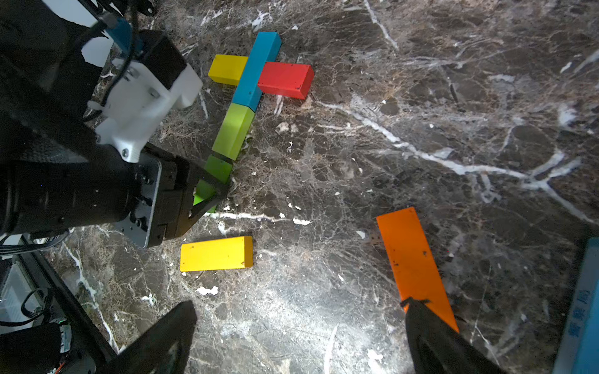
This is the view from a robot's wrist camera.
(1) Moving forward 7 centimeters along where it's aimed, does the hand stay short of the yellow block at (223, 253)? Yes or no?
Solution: yes
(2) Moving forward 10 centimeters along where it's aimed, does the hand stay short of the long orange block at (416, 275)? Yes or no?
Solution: no
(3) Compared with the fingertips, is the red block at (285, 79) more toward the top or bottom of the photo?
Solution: The red block at (285, 79) is closer to the top edge than the fingertips.
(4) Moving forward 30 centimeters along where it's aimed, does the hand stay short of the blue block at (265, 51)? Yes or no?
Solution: no
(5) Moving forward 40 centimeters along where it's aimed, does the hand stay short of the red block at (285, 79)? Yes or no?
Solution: no
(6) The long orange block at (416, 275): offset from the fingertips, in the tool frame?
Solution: It's 8.6 centimeters right, 3.0 centimeters down and 4.9 centimeters forward.
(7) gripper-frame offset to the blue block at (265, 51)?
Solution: Using the gripper's own axes, the move from the fingertips to the blue block at (265, 51) is 4.0 centimeters left, 11.7 centimeters up and 23.2 centimeters forward.
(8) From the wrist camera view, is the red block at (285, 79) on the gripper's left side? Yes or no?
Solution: yes
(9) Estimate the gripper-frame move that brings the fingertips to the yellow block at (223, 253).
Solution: Measured from the fingertips in the gripper's own frame, the yellow block at (223, 253) lies 7.8 centimeters left, 6.5 centimeters down and 10.7 centimeters forward.
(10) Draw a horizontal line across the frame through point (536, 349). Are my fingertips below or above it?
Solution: In the frame, the fingertips are above point (536, 349).
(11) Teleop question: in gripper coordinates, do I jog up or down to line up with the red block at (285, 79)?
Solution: In the gripper's own frame, pointing straight at the red block at (285, 79) requires the gripper to move up.
